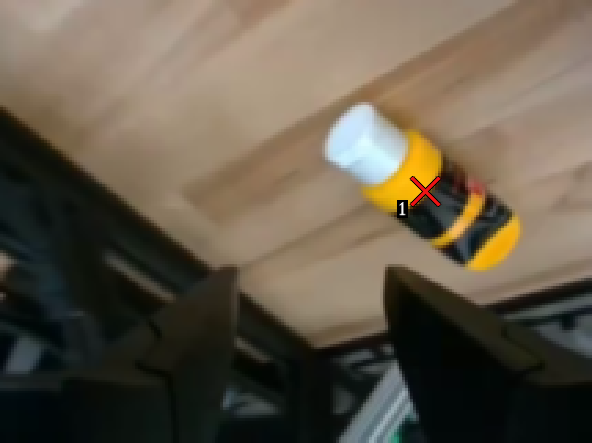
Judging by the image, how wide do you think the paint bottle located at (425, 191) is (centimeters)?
I'd put it at 3.2 cm.
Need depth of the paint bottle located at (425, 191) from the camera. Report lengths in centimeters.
Its depth is about 17.3 cm.
